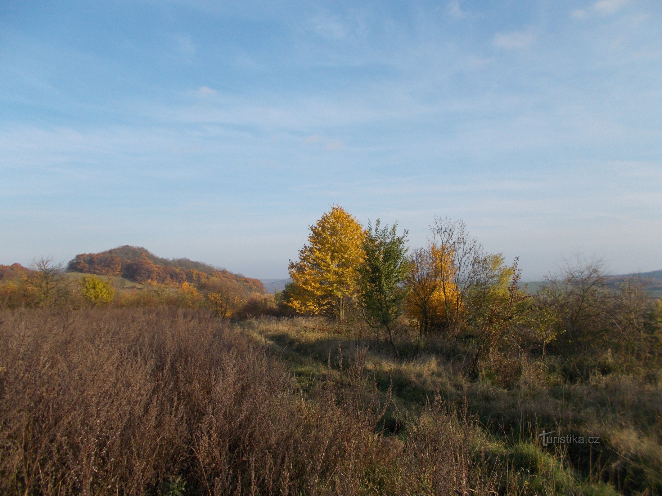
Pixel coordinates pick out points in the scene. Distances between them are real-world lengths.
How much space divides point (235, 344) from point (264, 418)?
5.83m

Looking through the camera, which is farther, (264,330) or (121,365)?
(264,330)

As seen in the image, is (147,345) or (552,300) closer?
(147,345)

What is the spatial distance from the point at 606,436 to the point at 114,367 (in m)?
7.24

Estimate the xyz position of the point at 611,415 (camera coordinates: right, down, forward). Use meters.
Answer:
(4.88, 2.92, 5.57)

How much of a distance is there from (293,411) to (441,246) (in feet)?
39.4

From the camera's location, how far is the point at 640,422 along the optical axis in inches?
219

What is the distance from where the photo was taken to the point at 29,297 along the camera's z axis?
23406 mm

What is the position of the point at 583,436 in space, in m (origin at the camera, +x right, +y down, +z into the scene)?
(4.02, 3.01, 5.09)

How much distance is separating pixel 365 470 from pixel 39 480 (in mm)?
2902

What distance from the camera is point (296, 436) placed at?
3.48 m

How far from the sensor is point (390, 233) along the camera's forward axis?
13.6 meters

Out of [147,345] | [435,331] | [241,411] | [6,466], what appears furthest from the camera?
[435,331]

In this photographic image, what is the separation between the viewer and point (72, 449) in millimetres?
2787

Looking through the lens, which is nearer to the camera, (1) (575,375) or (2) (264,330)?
(1) (575,375)

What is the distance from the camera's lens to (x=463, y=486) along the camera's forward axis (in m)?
2.21

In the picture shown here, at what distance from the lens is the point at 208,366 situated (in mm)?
5695

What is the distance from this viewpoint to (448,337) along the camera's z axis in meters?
13.6

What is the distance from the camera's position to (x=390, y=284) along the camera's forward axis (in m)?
13.4

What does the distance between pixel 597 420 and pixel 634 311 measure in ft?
23.8

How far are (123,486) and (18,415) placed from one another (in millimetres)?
1173

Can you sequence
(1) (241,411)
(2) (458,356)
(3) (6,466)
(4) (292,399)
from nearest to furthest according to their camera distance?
1. (3) (6,466)
2. (1) (241,411)
3. (4) (292,399)
4. (2) (458,356)

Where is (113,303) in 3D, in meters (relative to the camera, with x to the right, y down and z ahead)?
(-20.36, 5.19, 29.97)
